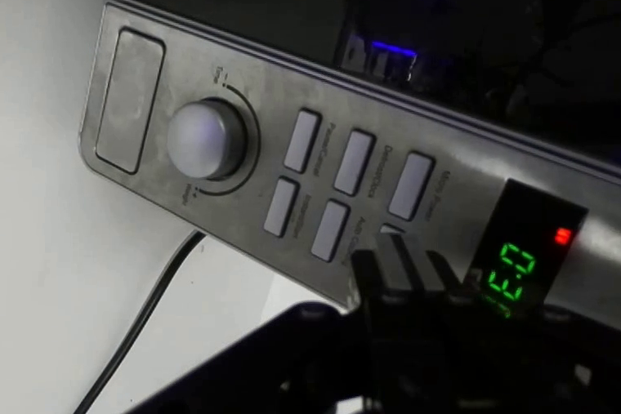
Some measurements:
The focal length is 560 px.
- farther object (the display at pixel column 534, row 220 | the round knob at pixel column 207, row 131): round knob
